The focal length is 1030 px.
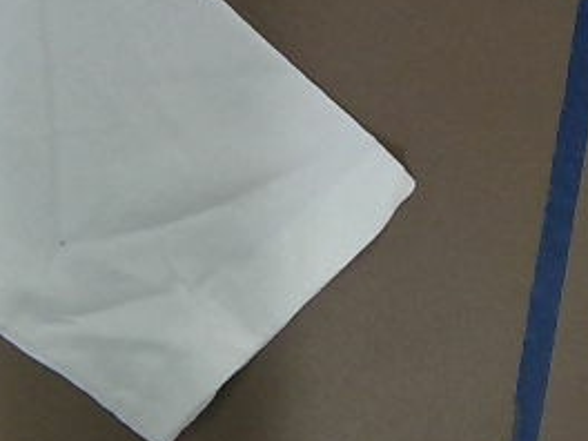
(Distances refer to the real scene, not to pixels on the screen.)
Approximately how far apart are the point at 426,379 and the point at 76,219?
128 mm

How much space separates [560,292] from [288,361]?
0.306 ft

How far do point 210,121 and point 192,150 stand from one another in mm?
11

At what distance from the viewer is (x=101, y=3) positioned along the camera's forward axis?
33.1cm

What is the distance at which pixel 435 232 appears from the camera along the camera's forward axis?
1.117 feet

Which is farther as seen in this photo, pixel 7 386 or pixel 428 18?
pixel 7 386

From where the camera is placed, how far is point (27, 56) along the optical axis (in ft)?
1.105

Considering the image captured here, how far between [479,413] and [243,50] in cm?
14.4

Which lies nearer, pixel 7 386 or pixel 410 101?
pixel 410 101

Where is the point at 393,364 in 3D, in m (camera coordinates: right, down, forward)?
(0.033, 0.048, 0.350)

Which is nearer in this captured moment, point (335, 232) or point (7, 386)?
point (335, 232)

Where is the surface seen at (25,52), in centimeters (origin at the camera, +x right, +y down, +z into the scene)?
(-8.7, -5.5, 33.6)

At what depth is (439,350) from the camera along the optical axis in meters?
0.348

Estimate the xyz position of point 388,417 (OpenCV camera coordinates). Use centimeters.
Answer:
(3.2, 6.6, 35.3)

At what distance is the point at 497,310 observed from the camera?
34.3 cm

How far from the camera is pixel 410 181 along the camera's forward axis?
1.096ft

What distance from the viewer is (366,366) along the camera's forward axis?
351mm

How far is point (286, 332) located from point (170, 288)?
4.2 centimetres

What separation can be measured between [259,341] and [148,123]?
0.264ft

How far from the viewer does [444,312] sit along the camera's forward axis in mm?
345

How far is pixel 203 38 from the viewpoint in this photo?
0.331m
